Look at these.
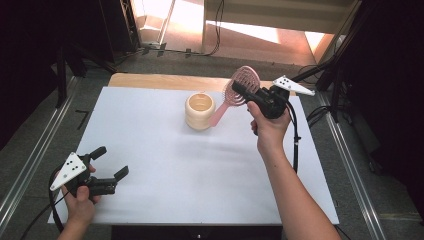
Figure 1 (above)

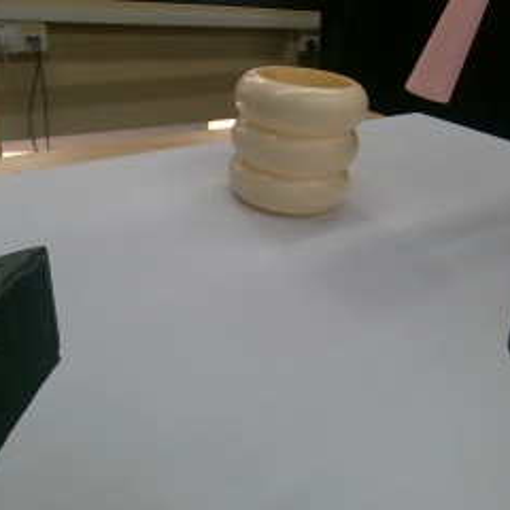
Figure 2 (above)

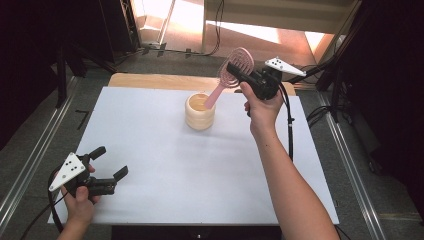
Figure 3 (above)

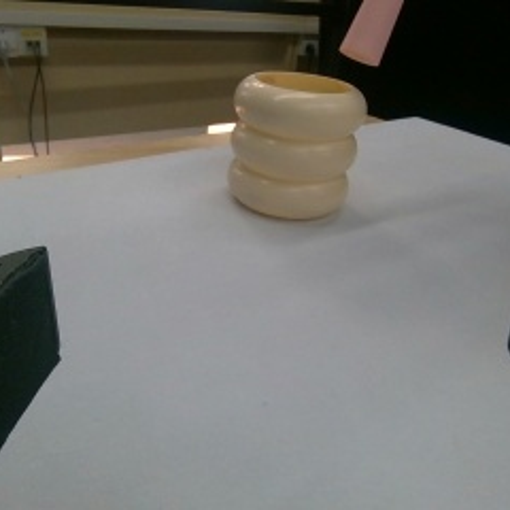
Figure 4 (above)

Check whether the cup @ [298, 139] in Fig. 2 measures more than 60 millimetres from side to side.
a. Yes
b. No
a. Yes
